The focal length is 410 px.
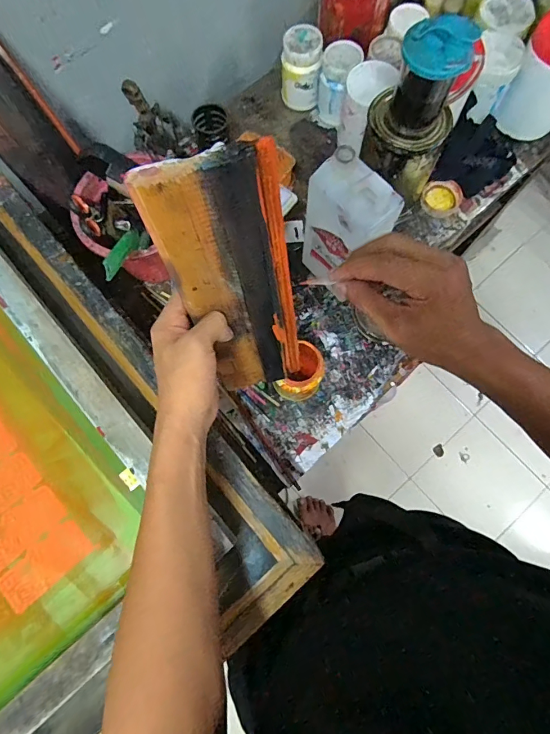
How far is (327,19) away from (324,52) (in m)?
0.056

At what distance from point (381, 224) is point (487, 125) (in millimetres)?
378

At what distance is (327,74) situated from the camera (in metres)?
0.622

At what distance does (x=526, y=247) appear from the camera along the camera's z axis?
4.825ft

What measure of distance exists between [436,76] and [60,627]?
68.0 cm

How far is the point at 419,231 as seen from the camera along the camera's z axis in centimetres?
65.2

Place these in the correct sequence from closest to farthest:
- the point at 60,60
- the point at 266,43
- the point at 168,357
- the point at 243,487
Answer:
the point at 168,357
the point at 243,487
the point at 60,60
the point at 266,43

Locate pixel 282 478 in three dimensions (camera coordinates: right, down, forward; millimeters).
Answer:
(10, 152, 557)

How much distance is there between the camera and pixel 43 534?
1.332 feet

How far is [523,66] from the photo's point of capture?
593 mm

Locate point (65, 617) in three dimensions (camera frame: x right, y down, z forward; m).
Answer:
(-0.202, 0.241, 0.393)

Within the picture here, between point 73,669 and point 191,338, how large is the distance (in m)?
0.299

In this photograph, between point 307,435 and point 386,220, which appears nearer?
point 386,220

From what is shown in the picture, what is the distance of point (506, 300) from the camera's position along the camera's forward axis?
145.1cm

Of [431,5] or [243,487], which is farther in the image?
[431,5]

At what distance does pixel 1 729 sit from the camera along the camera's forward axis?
338mm

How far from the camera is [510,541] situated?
1.239m

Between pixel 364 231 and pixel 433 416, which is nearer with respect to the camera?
pixel 364 231

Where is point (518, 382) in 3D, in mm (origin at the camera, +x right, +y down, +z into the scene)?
(194, 12, 326)

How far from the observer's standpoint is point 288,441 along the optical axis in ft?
1.876

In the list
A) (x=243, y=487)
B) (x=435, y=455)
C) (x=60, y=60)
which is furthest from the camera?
(x=435, y=455)

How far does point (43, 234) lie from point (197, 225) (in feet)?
0.990

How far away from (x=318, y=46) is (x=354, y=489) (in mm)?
1179
